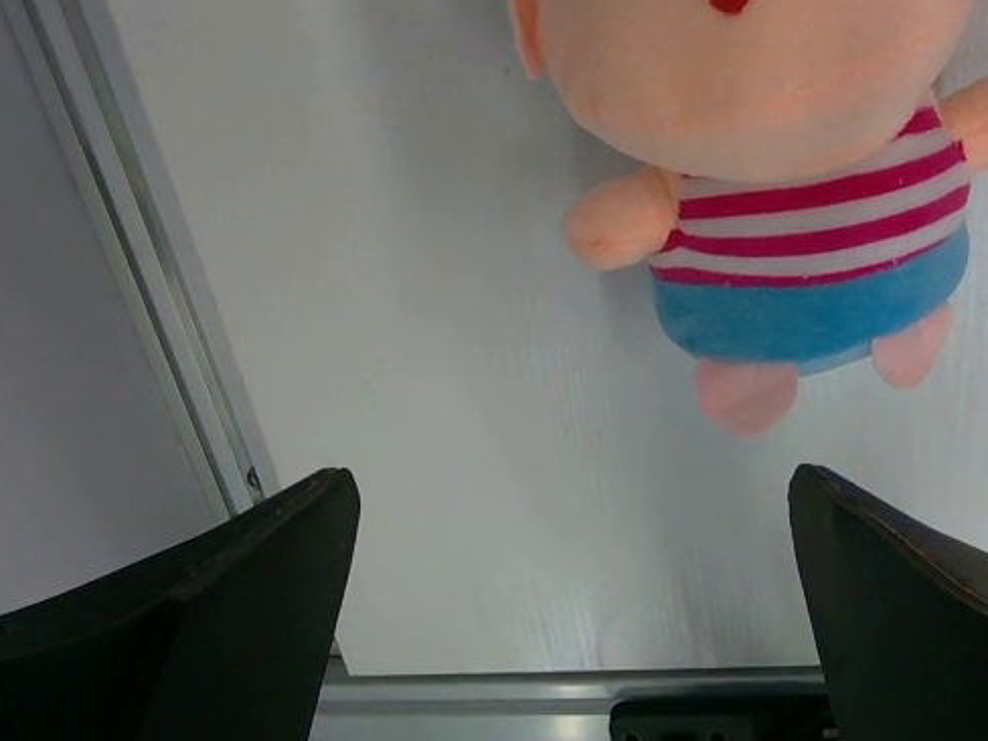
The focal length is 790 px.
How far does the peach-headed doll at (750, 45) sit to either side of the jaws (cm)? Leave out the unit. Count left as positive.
-3.7

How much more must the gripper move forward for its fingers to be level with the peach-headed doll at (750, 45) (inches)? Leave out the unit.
3.2

